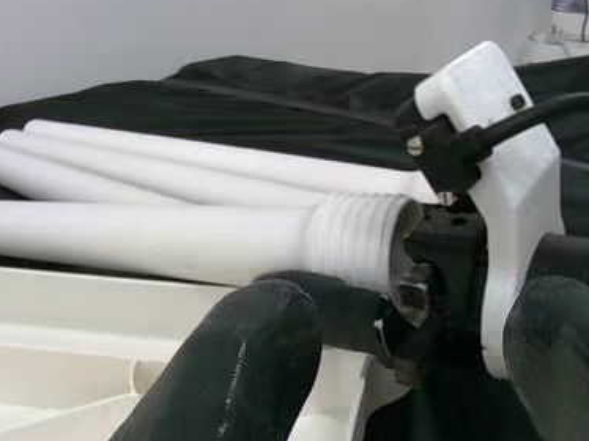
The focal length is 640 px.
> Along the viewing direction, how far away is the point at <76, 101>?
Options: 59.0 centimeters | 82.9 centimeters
59.0 centimeters
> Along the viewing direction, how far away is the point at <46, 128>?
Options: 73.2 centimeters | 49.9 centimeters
49.9 centimeters
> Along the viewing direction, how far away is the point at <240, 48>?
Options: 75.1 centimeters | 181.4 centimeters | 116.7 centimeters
75.1 centimeters
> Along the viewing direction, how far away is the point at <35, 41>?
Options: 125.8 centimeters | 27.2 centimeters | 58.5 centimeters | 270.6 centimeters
58.5 centimeters
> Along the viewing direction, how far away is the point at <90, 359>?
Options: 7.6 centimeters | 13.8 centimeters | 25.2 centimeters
25.2 centimeters
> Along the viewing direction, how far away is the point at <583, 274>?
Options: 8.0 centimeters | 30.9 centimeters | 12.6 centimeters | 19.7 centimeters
19.7 centimeters
